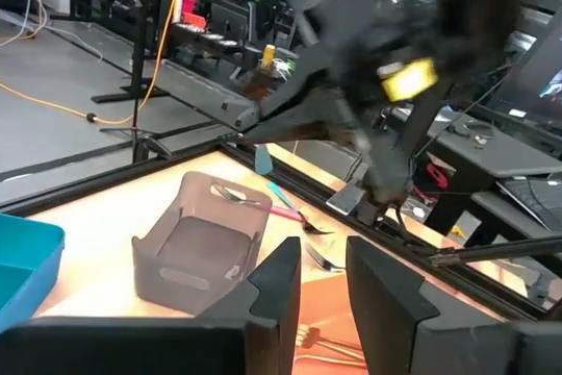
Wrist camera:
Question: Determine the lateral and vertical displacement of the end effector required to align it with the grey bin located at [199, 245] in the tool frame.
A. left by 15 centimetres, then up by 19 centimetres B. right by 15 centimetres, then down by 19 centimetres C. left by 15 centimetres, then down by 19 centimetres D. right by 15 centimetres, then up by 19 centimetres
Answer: C.

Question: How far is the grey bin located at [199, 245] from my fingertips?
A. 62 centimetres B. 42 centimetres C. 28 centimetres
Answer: B.

